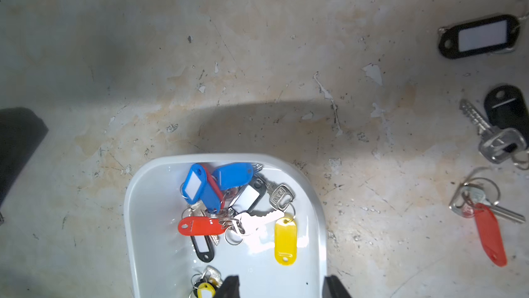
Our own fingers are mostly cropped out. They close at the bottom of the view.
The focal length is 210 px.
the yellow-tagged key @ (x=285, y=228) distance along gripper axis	9.9 centimetres
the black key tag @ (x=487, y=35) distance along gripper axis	11.9 centimetres
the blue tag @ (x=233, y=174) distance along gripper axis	11.9 centimetres
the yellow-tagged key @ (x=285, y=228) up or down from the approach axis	down
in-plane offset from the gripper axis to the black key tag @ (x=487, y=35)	right by 15.8 centimetres, up by 10.2 centimetres
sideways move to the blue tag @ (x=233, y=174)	left by 4.0 centimetres
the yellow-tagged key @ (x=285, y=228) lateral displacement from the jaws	right by 1.2 centimetres
